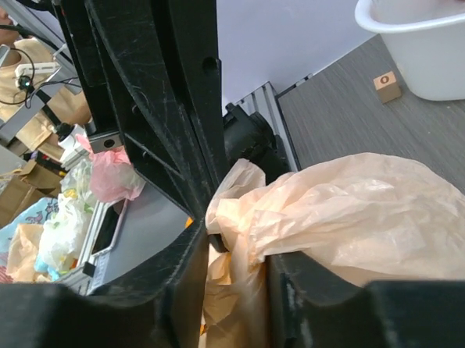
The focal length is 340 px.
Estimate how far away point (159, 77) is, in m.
0.14
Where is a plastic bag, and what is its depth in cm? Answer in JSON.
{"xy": [116, 182], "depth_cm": 79.5}
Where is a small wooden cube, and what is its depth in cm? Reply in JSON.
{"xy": [388, 89], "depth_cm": 50.2}
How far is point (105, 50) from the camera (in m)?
0.14
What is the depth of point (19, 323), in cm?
3.2
